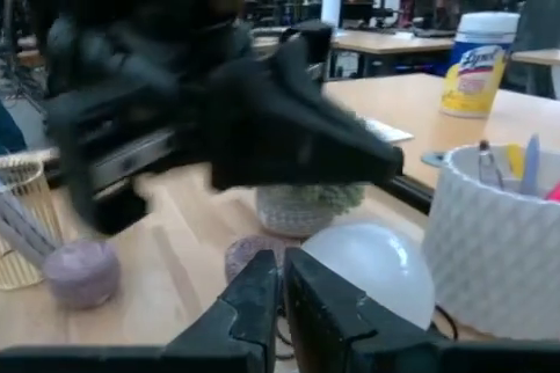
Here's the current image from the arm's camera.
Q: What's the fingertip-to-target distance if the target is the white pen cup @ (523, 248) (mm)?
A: ~213 mm.
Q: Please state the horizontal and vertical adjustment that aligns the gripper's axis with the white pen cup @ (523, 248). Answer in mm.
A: 165 mm to the right; 56 mm down.
